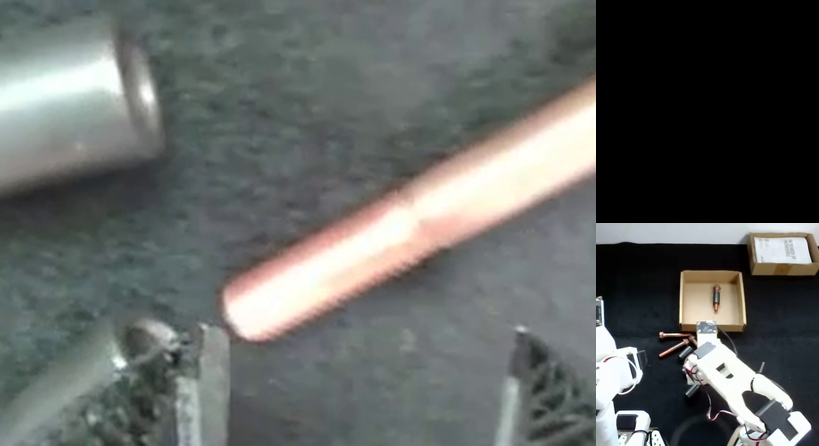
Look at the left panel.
Operator: Report the depth value at the bolt at (x=494, y=175).
A) 5 inches
B) 2 inches
C) 11 inches
D) 23 inches
Robot: A) 5 inches
Operator: Depth to the surface at (x=348, y=377), please.
A) 6 inches
B) 12 inches
C) 1 inch
D) 3 inches
Robot: A) 6 inches
Operator: The surface at (x=30, y=182) is how far from the camera?
A) 5 inches
B) 3 inches
C) 2 inches
Robot: A) 5 inches
Operator: Estimate depth: the surface at (x=584, y=61).
A) 9 inches
B) 5 inches
C) 26 inches
D) 15 inches
Robot: B) 5 inches
Operator: Under 3 inches from the camera, the surface at (x=439, y=93)?
A) Yes
B) No
Robot: B) No
Operator: Distance between the surface at (x=348, y=377) and the surface at (x=30, y=182) please
A) 1 inch
B) 2 inches
C) 6 inches
D) 4 inches
Robot: B) 2 inches
Operator: how far away is the surface at (x=588, y=244) from the camera in this shot
A) 19 inches
B) 13 inches
C) 5 inches
D) 8 inches
Robot: C) 5 inches
Operator: The surface at (x=39, y=407) is how far from the camera?
A) 6 inches
B) 3 inches
Robot: A) 6 inches
